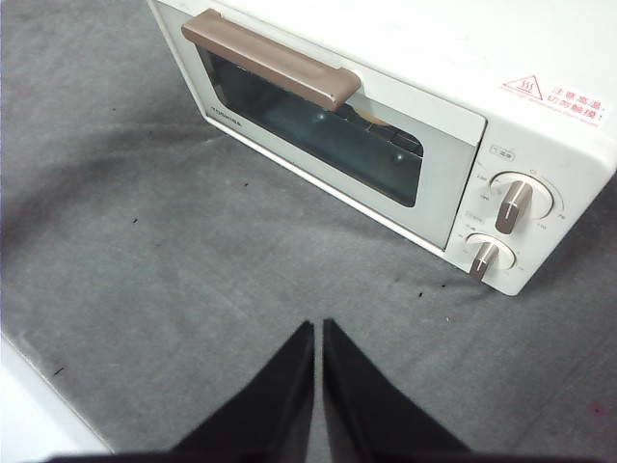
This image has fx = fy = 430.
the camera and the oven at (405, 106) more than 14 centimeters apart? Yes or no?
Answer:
Yes
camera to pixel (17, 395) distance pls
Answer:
~38.2 centimeters
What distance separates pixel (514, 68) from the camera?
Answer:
~23.5 centimeters
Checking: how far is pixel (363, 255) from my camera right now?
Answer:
~41.6 centimeters
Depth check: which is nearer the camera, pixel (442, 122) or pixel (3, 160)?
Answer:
Pixel (442, 122)
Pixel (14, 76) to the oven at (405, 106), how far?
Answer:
~59.6 centimeters
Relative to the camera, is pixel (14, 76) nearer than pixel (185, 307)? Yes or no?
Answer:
No
